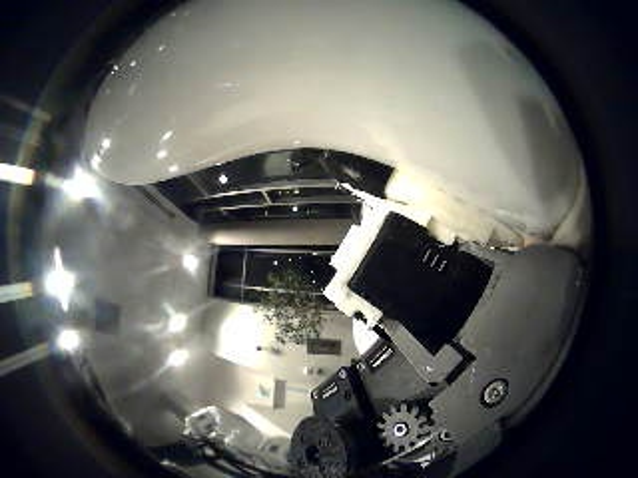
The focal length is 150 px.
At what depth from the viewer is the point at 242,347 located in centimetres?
266.6

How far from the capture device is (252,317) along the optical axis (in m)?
3.041

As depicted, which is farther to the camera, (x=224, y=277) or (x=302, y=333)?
(x=224, y=277)

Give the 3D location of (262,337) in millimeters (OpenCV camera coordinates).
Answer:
(-1185, 2262, 2800)

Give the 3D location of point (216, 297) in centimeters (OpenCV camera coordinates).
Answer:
(-259.8, 165.3, 330.9)

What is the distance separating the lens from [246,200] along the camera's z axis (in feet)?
9.042

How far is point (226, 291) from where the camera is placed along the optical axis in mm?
3454

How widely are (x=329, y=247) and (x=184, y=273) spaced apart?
351.6 centimetres

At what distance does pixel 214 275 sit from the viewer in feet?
11.598

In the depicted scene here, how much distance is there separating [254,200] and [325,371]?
12.252ft

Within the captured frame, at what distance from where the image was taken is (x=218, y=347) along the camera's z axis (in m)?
2.625

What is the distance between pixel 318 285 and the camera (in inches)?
132.86

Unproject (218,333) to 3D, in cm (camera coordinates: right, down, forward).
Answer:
(-235.7, 239.3, 280.7)

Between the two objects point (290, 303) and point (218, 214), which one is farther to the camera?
point (218, 214)

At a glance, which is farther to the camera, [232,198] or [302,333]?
[232,198]

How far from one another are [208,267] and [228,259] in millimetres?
601

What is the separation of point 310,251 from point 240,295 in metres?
2.094

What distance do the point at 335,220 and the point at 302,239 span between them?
76.3cm

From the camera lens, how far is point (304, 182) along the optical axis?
7.327 ft

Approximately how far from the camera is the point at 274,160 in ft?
7.917

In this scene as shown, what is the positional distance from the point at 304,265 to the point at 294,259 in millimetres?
297
